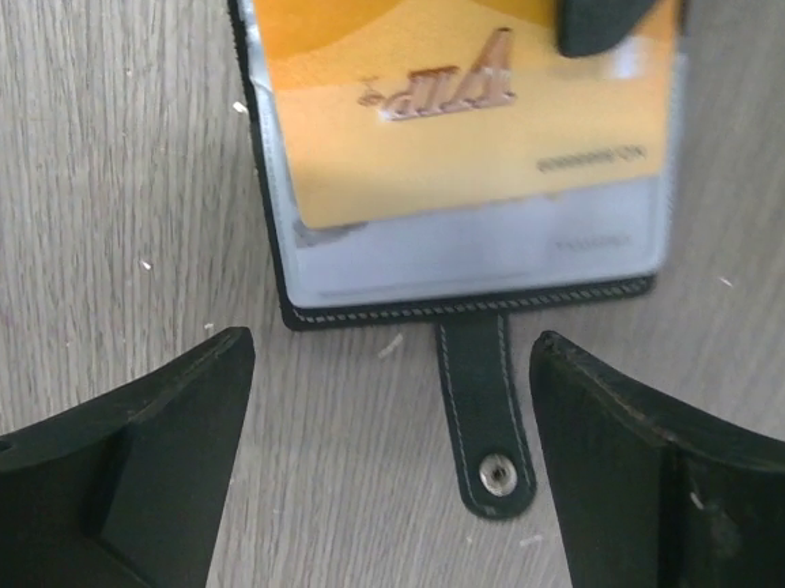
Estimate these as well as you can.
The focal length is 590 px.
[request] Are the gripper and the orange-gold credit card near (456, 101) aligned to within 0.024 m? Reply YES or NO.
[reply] NO
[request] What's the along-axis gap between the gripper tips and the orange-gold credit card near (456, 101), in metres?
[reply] Roughly 0.027 m.
